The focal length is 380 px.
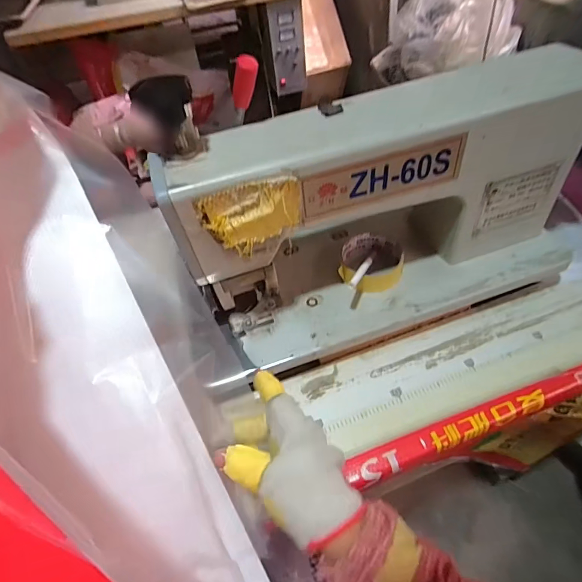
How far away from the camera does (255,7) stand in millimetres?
1715

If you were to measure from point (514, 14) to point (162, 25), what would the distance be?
1406mm

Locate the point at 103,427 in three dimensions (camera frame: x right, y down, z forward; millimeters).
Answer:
(-134, 99, 276)

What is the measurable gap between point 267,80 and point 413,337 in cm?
183.2

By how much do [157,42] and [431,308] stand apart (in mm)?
1908

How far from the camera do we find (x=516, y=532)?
3.134 ft

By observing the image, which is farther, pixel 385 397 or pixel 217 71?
pixel 217 71

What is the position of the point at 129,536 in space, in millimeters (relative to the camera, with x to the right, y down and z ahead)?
(-120, 184, 280)

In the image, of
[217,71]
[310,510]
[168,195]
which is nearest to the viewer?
[310,510]

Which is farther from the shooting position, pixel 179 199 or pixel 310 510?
pixel 179 199

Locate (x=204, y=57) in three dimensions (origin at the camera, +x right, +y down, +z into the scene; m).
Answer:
(-0.424, -1.157, 1.967)

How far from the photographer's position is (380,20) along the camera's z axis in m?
1.860

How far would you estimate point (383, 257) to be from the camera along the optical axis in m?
0.503

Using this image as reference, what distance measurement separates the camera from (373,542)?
0.839 feet

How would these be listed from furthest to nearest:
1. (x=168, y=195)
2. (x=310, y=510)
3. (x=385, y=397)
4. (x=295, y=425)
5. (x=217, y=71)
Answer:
(x=217, y=71), (x=385, y=397), (x=168, y=195), (x=295, y=425), (x=310, y=510)

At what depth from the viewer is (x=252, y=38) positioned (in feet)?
5.882

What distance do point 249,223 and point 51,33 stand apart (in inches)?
70.04

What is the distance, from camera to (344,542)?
0.255 meters

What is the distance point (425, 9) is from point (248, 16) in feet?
2.929

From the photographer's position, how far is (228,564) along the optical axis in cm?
29.4

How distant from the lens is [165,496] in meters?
0.289

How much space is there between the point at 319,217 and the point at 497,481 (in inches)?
38.43

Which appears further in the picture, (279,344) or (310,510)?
(279,344)
